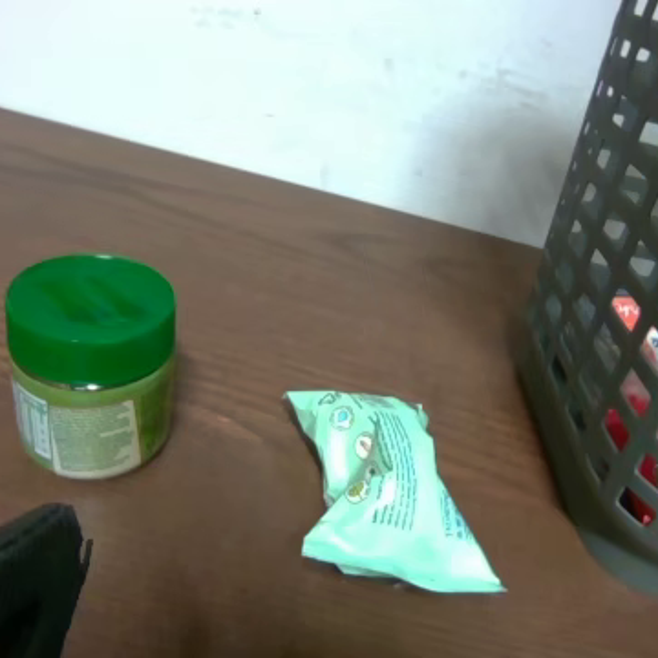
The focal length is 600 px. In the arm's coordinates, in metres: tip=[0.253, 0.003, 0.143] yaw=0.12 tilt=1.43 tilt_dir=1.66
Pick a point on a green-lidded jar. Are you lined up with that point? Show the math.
Green-lidded jar: at (90, 302)
Where the gripper would land if it went straight down: below the image
Error right in the image ≈ -0.100 m
Error up in the image ≈ 0.148 m
Image right, in the arm's axes = (cos(yaw), sin(yaw)) = (cos(0.12), sin(0.12)) = (0.993, 0.120)
Image up, in the arm's axes = (-sin(yaw), cos(yaw)) = (-0.120, 0.993)
Move = error right × image right + error up × image up = -0.100 × (0.993, 0.120) + 0.148 × (-0.120, 0.993) = (-0.117, 0.135) m
Target = tip + move = (0.253, 0.003) + (-0.117, 0.135) = (0.136, 0.138) m
Distance to move = √((-0.117)² + 0.135²) = 0.179 m
Lined up (within 0.02 m)? 0.179 ≥ 0.02, so no
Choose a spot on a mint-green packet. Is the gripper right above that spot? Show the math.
Mint-green packet: at (390, 530)
Where the gripper would land if it went straight down: below the image
Error right in the image ≈ 0.038 m
Error up in the image ≈ 0.094 m
Image right, in the arm's axes = (cos(yaw), sin(yaw)) = (cos(0.12), sin(0.12)) = (0.993, 0.120)
Image up, in the arm's axes = (-sin(yaw), cos(yaw)) = (-0.120, 0.993)
Move = error right × image right + error up × image up = 0.038 × (0.993, 0.120) + 0.094 × (-0.120, 0.993) = (0.026, 0.098) m
Target = tip + move = (0.253, 0.003) + (0.026, 0.098) = (0.279, 0.101) m
Distance to move = √(0.026² + 0.098²) = 0.101 m
Lined up (within 0.02 m)? 0.101 ≥ 0.02, so no
